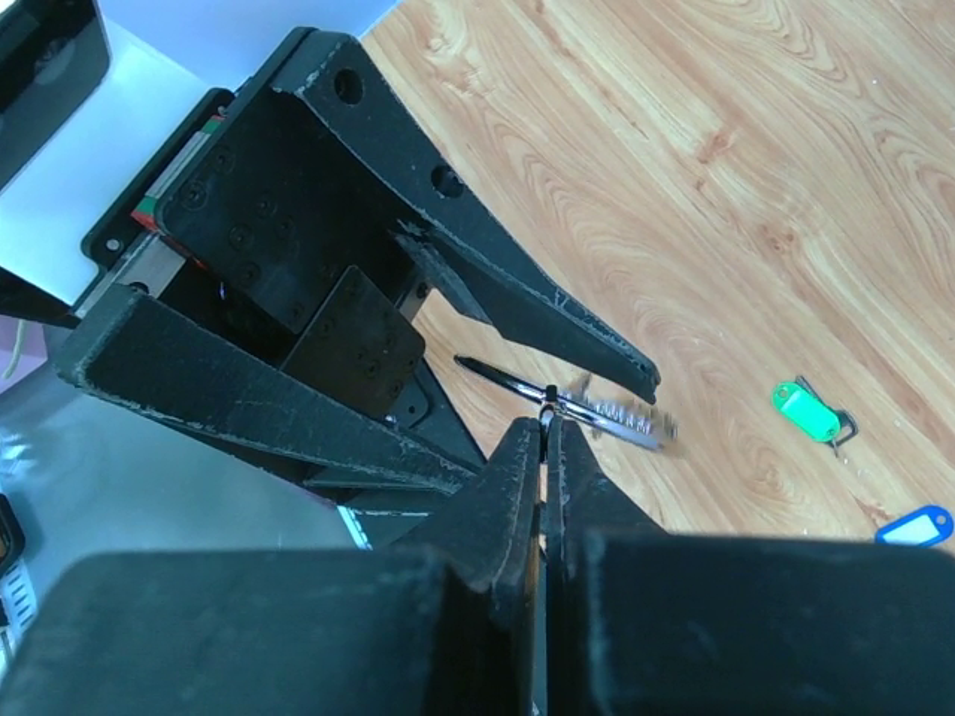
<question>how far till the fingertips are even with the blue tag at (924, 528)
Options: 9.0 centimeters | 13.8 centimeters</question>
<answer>9.0 centimeters</answer>
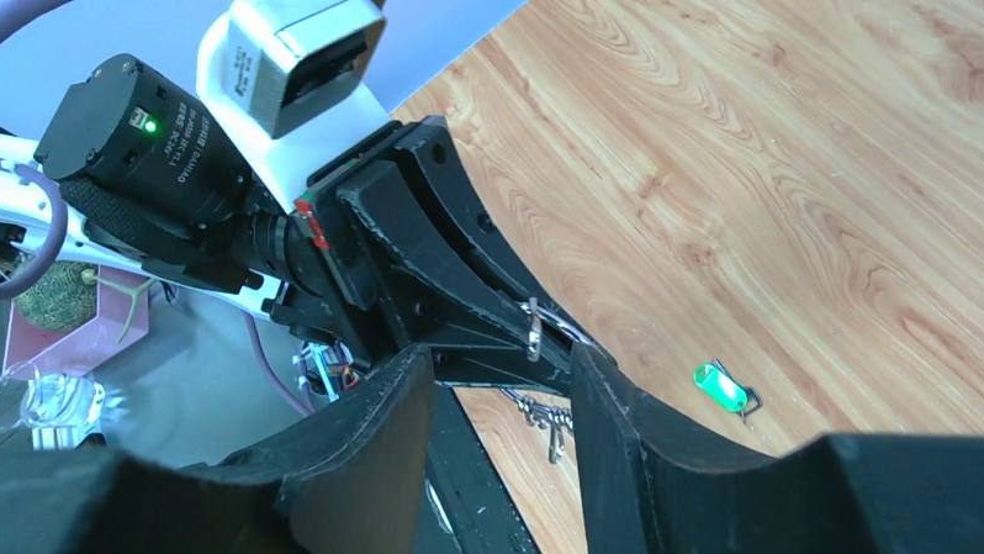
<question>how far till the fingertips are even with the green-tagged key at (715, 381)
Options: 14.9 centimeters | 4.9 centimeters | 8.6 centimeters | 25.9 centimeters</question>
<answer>14.9 centimeters</answer>
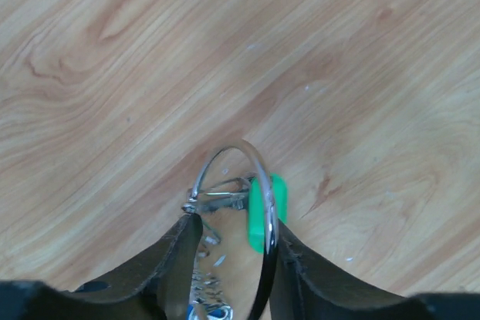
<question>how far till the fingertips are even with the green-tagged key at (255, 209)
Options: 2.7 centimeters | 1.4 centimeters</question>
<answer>2.7 centimeters</answer>
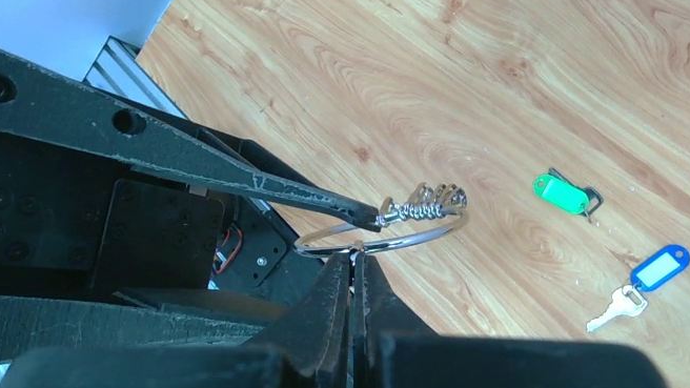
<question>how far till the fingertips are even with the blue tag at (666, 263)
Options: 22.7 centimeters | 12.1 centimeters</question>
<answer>12.1 centimeters</answer>
